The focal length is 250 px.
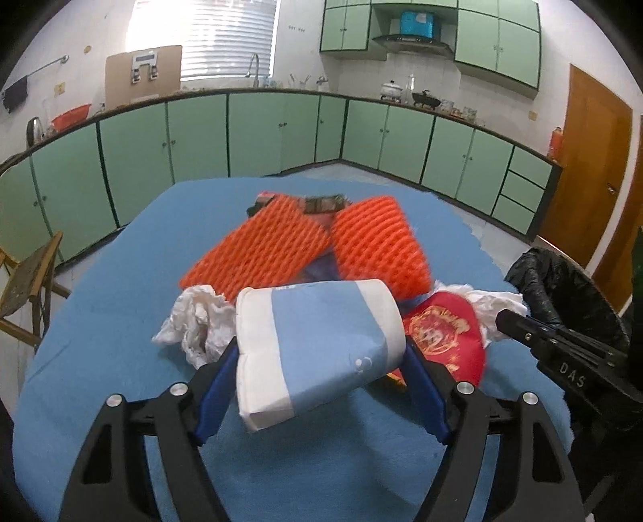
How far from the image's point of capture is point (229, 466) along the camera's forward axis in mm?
103

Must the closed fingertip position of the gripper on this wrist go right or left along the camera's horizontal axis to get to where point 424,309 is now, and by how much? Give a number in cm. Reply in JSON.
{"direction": "right", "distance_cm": 7.5}

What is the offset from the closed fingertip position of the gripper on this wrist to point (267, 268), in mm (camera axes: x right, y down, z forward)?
(-43, -38, 64)

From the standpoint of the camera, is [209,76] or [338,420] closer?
[338,420]

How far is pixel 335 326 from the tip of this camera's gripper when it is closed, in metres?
0.03

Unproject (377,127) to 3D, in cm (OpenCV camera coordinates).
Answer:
(53.0, -138.2, 200.2)

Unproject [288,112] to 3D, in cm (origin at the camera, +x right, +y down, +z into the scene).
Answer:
(-26.1, -127.2, 163.4)

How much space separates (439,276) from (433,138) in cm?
202.8

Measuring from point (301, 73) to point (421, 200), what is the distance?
250.9 cm

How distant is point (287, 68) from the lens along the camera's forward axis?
1818 mm

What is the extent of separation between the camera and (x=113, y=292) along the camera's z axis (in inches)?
7.66

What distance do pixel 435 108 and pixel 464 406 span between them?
2527 millimetres

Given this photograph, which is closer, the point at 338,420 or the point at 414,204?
the point at 338,420

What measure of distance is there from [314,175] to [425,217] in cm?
185.2

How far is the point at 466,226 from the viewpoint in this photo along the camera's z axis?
14.53 inches

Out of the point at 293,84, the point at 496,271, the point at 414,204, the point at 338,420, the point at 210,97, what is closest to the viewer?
the point at 338,420

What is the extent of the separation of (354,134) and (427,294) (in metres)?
2.47

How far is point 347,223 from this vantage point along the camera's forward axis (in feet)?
0.67

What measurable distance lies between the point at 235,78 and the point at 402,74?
1730 mm

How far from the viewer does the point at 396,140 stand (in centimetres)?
195.7

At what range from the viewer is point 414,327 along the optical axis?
0.517 feet

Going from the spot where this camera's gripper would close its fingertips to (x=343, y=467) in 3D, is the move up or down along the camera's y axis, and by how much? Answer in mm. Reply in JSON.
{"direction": "down", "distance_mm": 80}

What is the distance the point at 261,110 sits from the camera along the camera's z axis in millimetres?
1458

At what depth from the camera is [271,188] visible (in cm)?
42.4

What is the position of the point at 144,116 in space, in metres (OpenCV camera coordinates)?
(-0.977, -0.868, 0.882)

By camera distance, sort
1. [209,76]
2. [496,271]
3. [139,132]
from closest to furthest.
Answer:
1. [496,271]
2. [139,132]
3. [209,76]
